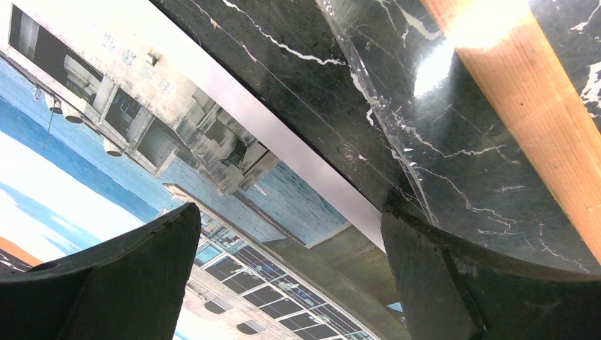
Prompt: You're trying to reach the pane at pixel [397, 93]. Move left or right?
Response: right

Prompt: Please tell me the depth of the pane at pixel [397, 93] as seen from the camera. Give it in millimeters.
Response: 115 mm

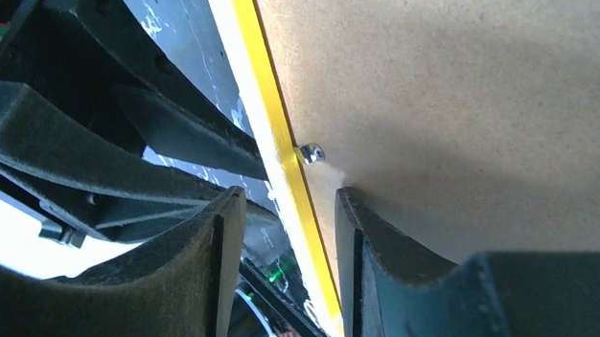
Prompt: Please tell me the depth of the small metal clip at pixel [312, 152] as seen from the camera. Give it in millimeters.
Response: 153 mm

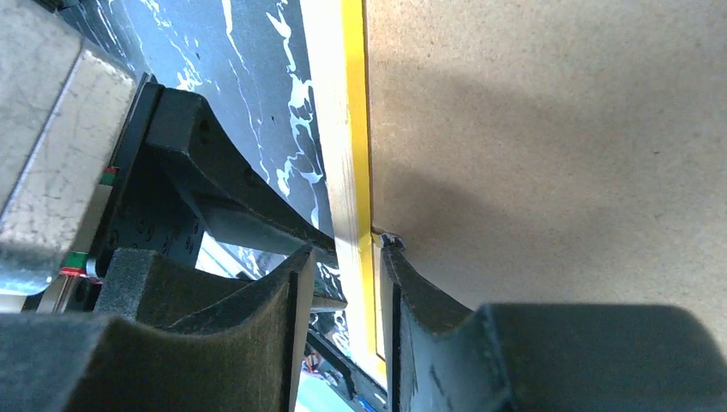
Prompt: Please tell me the depth of the board at pixel [558, 129] as seen from the camera. Give it in millimeters.
Response: 83 mm

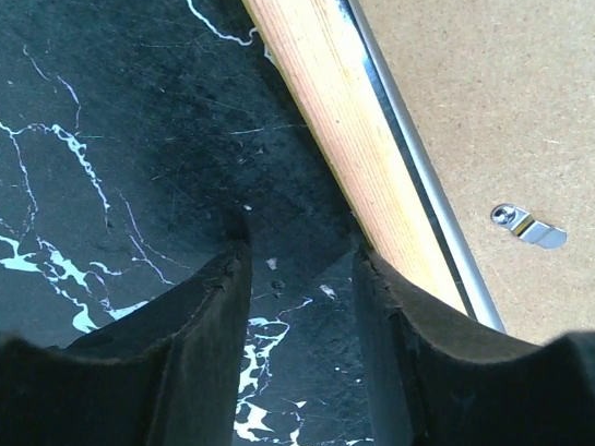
Prompt: Please tell me the depth of the metal clip at pixel [527, 227] as seen from the camera. Give it in millimeters.
Response: 167 mm

